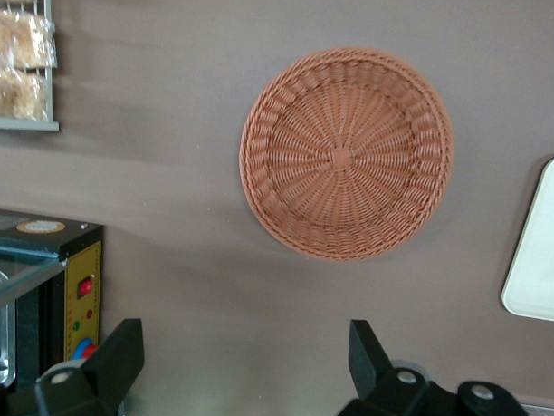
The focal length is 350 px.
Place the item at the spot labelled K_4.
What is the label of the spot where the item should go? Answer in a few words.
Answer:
K_4
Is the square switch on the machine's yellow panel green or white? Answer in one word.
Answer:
Red
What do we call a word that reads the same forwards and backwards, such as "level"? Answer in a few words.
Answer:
A palindrome
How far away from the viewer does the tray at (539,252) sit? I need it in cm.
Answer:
55.8cm
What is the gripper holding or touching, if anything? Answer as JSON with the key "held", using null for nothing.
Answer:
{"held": null}
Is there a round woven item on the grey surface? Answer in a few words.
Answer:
Yes, there is.
